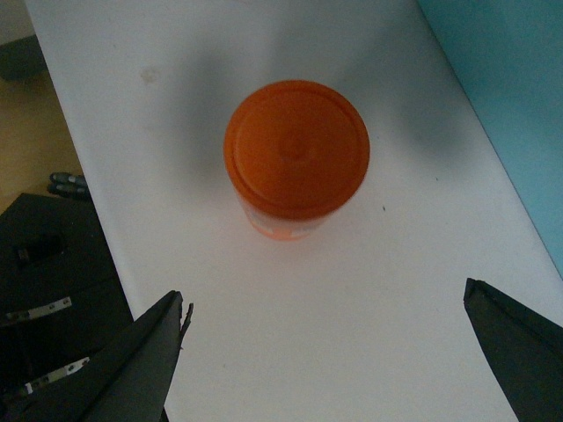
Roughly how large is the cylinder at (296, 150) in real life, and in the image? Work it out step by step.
Physical span ≈ 4.7 cm
Edge pixels: (233, 184), (359, 117)
Apparent span = √((359 − 233)² + (184 − 117)²) = 143 px
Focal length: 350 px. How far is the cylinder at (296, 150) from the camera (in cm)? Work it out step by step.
Depth = focal length × physical span / apparent span = 350 × 4.7 / 143 = 11.5 cm
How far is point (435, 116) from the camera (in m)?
0.207
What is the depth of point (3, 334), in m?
0.629
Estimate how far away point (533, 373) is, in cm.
7.8
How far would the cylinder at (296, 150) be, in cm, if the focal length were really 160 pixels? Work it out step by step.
Depth = focal length × physical span / apparent span = 160 × 4.7 / 143 = 5.3 cm
